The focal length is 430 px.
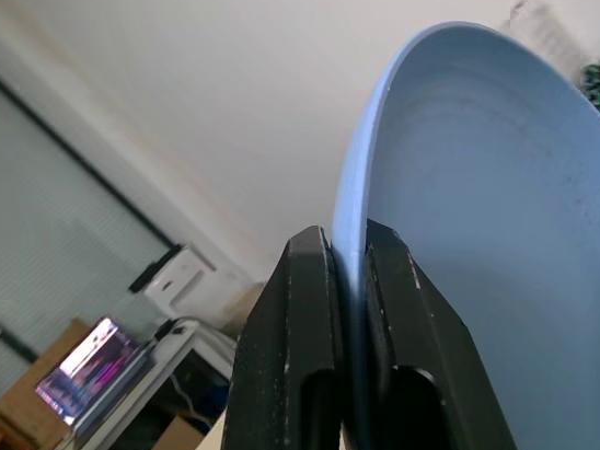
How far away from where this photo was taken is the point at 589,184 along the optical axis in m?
0.191

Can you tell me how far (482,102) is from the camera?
16.1 centimetres

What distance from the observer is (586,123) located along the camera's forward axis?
7.31 inches

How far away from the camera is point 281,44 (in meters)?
0.871

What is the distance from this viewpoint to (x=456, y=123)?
151 millimetres

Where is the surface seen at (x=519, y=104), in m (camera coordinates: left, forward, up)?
(-0.089, 0.173, 0.049)

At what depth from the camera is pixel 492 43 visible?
6.20 inches

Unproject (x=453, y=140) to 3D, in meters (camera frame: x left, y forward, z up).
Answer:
(-0.054, 0.151, 0.030)

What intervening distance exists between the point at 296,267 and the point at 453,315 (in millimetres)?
26

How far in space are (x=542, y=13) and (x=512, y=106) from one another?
0.545m

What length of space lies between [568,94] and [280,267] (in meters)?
0.169

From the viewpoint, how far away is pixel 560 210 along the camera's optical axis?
189 millimetres

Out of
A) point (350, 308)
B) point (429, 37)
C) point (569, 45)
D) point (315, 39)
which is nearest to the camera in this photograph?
point (350, 308)

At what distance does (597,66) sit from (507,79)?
552mm

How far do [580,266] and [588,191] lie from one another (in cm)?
3.4

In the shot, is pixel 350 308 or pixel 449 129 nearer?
pixel 350 308

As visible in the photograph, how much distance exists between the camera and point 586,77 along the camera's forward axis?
591mm

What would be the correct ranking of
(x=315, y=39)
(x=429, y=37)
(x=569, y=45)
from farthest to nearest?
(x=315, y=39) → (x=569, y=45) → (x=429, y=37)

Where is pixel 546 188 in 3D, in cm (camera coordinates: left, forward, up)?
(-10.6, 18.5, 1.6)

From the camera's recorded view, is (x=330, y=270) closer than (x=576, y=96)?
Yes

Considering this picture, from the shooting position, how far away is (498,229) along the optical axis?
16.4 centimetres

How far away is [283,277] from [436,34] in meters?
0.098

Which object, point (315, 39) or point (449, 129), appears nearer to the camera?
point (449, 129)
